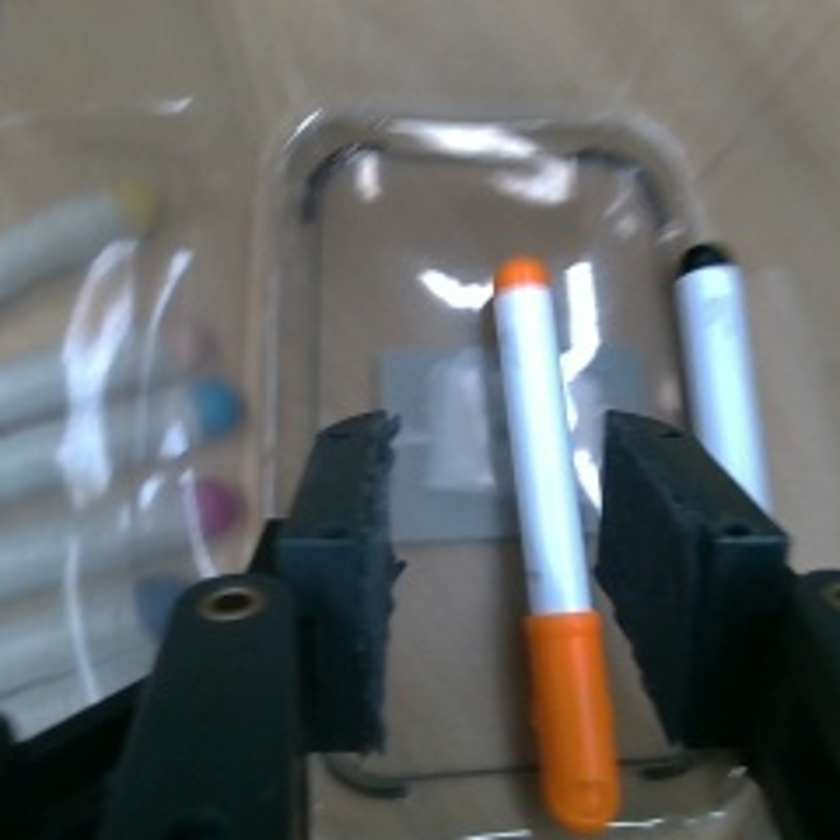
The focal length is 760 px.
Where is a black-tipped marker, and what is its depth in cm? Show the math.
Pixel: (722, 376)
Edge pixels: (688, 383), (754, 375)
Span in the image = sqrt((754 - 688)^2 + (383 - 375)^2) = 66 px
Physical span ≈ 1.6 cm
Distance = focal length * physical span / span in the image = 760 * 1.6 / 66 = 18.4 cm
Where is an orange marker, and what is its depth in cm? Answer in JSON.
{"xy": [547, 540], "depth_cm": 18.1}
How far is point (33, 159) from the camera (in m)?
0.207
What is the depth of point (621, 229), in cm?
21.8
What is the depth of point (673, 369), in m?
0.208
